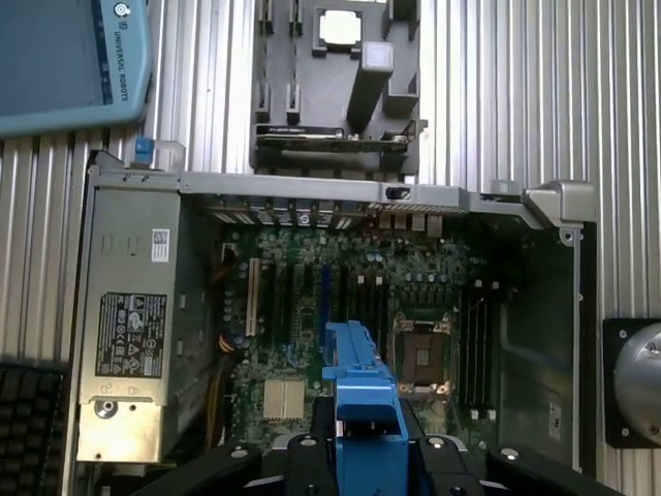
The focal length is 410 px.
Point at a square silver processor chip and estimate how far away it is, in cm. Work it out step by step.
Position in the image: (341, 26)
Opposite edges: (319, 28), (360, 28)
Size in pixels = 360 - 319 = 41 px
Physical size ~ 5.0 cm
Distance from the camera = focal length * physical size / size in pixels = 410 * 5.0 / 41 = 50.0 cm
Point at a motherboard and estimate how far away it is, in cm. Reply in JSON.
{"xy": [420, 288], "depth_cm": 47.3}
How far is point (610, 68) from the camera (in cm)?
53.3
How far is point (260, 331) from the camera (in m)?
0.459
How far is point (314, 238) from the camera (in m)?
0.471
